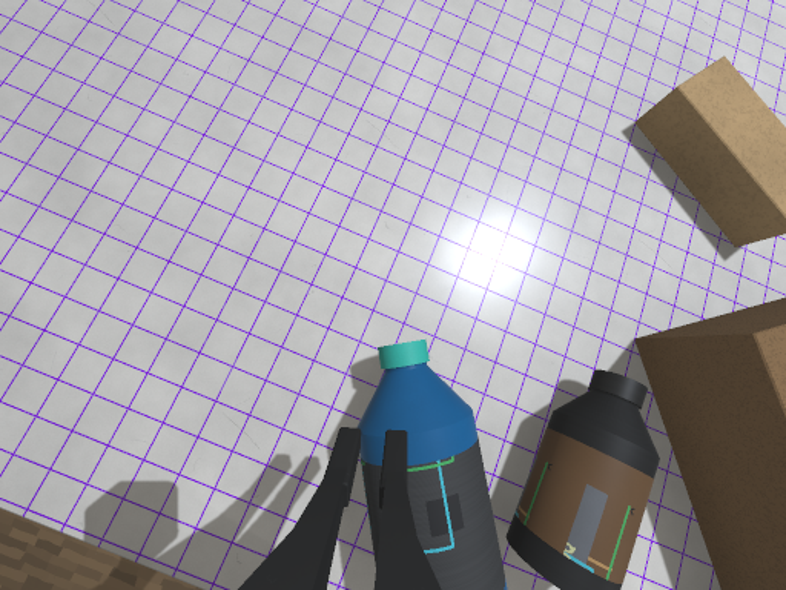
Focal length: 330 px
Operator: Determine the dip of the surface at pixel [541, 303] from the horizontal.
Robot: 0°
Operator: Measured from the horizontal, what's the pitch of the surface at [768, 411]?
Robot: 90°
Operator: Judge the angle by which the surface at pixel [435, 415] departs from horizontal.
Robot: 39°
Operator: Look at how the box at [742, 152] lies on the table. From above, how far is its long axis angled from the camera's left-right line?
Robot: 55°
